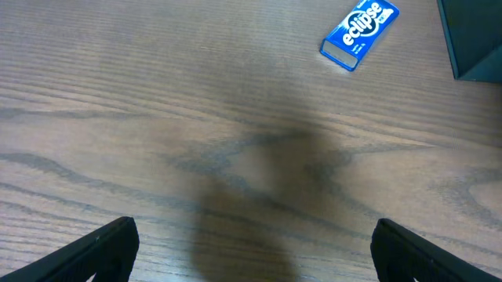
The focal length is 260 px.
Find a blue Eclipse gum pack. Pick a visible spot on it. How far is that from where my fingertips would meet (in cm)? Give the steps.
Where the fingertips would meet: pixel (250, 231), depth ≈ 9.5 cm
Blue Eclipse gum pack: pixel (347, 43), depth ≈ 22.7 cm
Forward = object depth - fingertip depth = 22.7 - 9.5 = 13.2 cm
Right of the fingertips ≈ 8.5 cm
Down from the fingertips ≈ -12.2 cm
Distance = sqrt(forward^2 + right^2 + down^2) = sqrt(13.2^2 + 8.5^2 + (-12.2)^2) = 19.9 cm
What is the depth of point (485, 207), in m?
0.20
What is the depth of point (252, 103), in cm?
22.9
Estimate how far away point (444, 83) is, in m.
0.24
